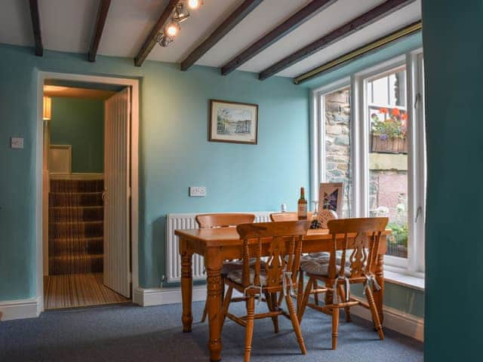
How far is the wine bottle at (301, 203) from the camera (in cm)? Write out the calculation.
Edge pixels: (302, 186), (302, 219)
Physical size: about 25.6 cm
Size in the image = 219 - 186 = 33 px
Focal length: about 430 px
Distance from the camera = focal length * physical size / size in the image = 430 * 25.6 / 33 = 333.6 cm
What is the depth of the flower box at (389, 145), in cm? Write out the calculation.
Edge pixels: (370, 143), (407, 145)
Physical size: about 33.4 cm
Size in the image = sqrt((407 - 370)^2 + (145 - 143)^2) = 37 px
Distance from the camera = focal length * physical size / size in the image = 430 * 33.4 / 37 = 388.2 cm
